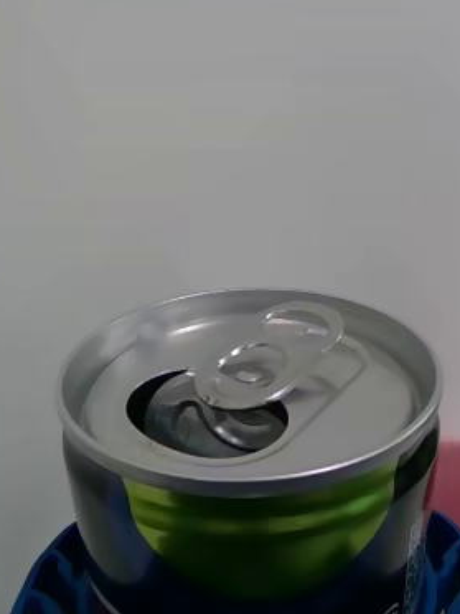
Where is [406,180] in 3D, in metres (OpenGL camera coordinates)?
(0.089, 0.064, -0.322)

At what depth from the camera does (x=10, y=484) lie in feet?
0.804

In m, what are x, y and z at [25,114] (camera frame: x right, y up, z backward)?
(-0.065, 0.061, -0.209)

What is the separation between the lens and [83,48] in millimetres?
213

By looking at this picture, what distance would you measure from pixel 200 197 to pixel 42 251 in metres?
0.065

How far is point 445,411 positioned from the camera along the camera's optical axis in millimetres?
408

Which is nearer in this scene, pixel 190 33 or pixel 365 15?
pixel 190 33

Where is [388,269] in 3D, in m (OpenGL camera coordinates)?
(0.083, 0.019, -0.333)

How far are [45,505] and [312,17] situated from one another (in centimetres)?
22.2

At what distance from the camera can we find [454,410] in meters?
0.413

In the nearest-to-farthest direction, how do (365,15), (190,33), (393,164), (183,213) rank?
(190,33) → (183,213) → (365,15) → (393,164)

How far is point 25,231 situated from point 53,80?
5.0 centimetres

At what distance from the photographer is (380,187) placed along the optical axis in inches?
12.29

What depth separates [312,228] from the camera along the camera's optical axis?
11.59 inches

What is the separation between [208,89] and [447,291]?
0.198 m

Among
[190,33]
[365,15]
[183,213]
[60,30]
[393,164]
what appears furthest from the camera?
[393,164]

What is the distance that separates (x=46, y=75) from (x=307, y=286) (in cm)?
14.8

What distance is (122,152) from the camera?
0.758 ft

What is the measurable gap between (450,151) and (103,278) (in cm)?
20.1

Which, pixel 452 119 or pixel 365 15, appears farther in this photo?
pixel 452 119

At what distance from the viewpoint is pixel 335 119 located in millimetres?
283

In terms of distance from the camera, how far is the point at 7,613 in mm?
261

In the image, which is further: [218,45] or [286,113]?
[286,113]
